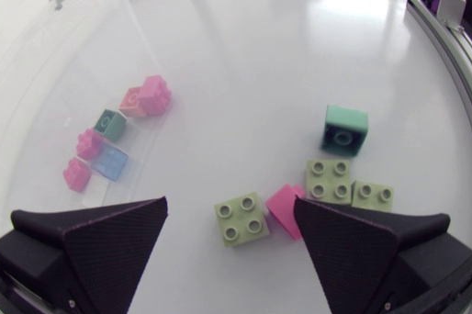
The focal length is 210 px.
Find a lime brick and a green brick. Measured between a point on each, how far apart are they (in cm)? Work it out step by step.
Lime brick: pixel (242, 218), depth ≈ 13.1 cm
Green brick: pixel (345, 128), depth ≈ 12.4 cm
Difference across the image ≈ 9.1 cm
Depth difference = 13.1 - 12.4 = 0.7 cm
Straight-line distance = sqrt(difference across the image^2 + depth difference^2) = sqrt(9.1^2 + 0.7^2) = 9.1 cm
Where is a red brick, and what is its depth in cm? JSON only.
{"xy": [285, 210], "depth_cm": 10.8}
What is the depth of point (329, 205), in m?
0.076
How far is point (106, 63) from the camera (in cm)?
34.7
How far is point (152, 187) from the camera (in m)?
0.183
